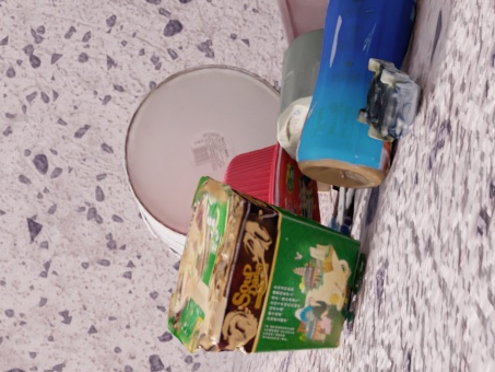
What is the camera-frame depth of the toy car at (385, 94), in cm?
62.6
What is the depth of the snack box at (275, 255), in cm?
72.8
